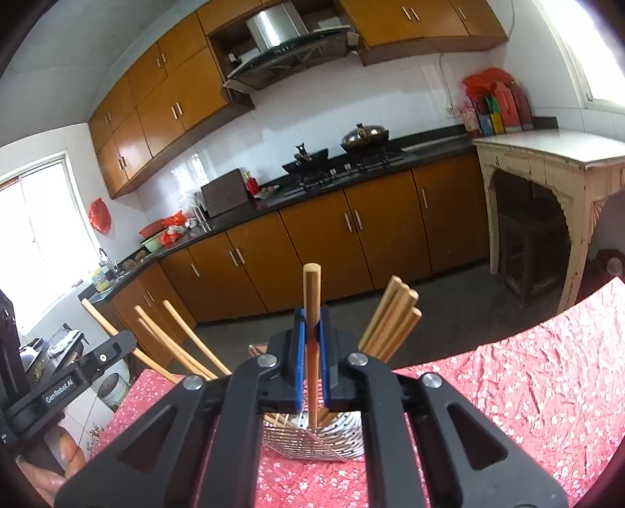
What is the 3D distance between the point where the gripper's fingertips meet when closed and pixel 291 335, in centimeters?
3.3

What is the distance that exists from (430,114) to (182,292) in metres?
2.377

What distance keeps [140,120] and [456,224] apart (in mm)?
2395

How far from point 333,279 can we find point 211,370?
100.7 cm

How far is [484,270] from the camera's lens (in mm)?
1231

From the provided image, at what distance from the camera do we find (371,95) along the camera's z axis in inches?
55.53

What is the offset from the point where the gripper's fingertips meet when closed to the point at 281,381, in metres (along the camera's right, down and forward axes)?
(-0.011, 0.006, -0.057)

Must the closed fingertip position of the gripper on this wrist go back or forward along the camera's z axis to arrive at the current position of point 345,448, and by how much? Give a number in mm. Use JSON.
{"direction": "forward", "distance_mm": 76}

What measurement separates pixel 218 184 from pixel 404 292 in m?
1.987

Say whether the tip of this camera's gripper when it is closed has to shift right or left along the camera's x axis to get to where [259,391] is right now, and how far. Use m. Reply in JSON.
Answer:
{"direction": "left", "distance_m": 0.017}

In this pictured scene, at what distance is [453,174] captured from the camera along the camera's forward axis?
1.063 metres

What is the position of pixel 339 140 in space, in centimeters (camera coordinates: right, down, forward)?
(20.3, -83.6, 160.0)

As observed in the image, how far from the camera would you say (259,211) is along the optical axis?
1.368 meters

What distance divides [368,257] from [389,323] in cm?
125.1

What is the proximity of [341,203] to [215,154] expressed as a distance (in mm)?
1255

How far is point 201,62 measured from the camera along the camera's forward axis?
1.105 meters

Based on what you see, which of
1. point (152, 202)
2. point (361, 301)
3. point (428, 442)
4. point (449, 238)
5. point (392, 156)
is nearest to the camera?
point (428, 442)

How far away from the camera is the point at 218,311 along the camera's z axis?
1785 millimetres

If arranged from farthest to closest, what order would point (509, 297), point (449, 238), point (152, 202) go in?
point (152, 202), point (449, 238), point (509, 297)

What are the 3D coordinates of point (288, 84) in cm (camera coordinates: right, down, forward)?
(-17.3, -127.2, 145.5)

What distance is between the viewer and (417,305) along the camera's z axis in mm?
1264

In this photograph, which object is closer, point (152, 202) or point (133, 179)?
point (133, 179)

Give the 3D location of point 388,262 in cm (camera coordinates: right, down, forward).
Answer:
(45.5, 4.5, 136.8)

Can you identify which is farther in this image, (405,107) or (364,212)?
(405,107)

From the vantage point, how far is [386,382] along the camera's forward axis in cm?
6.6

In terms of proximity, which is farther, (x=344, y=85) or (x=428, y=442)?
(x=344, y=85)

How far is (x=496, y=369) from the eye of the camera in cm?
23.8
